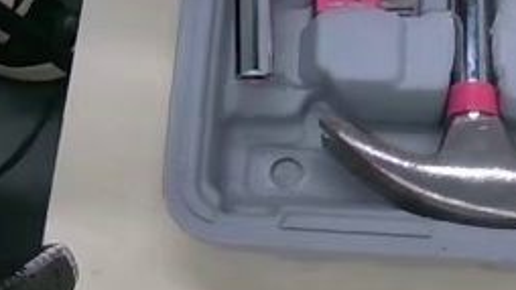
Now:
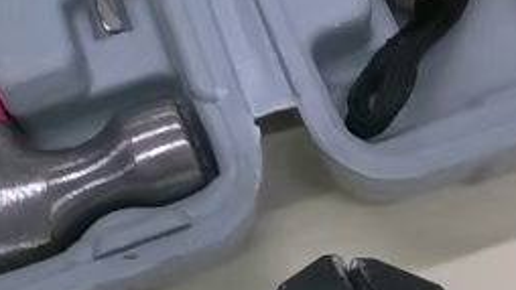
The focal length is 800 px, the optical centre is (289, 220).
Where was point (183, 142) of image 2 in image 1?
out of view
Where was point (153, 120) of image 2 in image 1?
out of view
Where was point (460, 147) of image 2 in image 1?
out of view
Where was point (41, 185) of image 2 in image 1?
out of view
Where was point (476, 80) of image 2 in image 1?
out of view
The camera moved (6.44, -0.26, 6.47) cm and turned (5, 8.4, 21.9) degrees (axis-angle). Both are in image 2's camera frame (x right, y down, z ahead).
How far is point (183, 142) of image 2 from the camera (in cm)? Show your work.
In image 1: out of view, so can't triangulate
Depth by eye ≈ 13.1 cm
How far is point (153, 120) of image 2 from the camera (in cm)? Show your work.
In image 1: out of view, so can't triangulate
Depth by eye ≈ 13.2 cm
